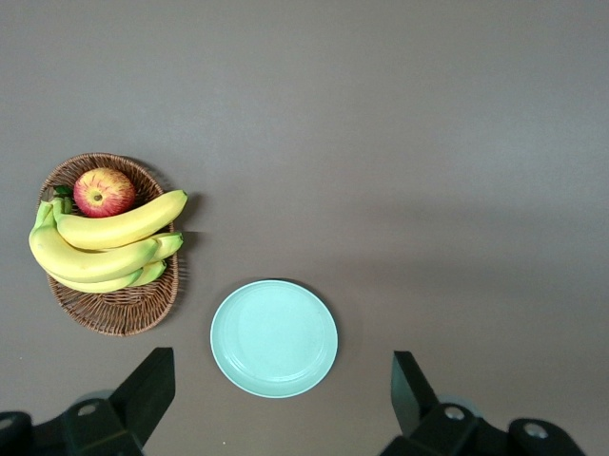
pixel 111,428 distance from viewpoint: 3.6 in
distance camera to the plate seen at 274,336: 23.4 in
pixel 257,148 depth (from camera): 21.4 in
